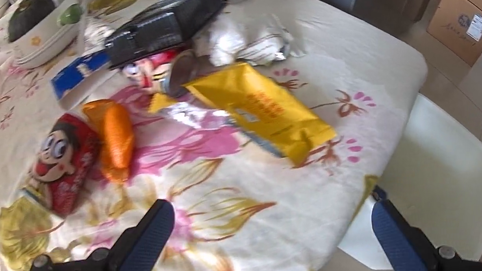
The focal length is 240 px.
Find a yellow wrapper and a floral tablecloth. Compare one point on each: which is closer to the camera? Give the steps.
Yellow wrapper: pixel (266, 107), depth ≈ 21.6 cm
Floral tablecloth: pixel (243, 201), depth ≈ 17.5 cm
Compare the depths: 17.5 < 21.6
Closer to the camera: floral tablecloth
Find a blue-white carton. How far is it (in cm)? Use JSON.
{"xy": [77, 76], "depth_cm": 20.7}
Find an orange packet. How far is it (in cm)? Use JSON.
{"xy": [114, 139], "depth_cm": 17.4}
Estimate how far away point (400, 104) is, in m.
0.25
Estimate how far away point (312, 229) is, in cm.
16.6
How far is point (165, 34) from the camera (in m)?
0.17
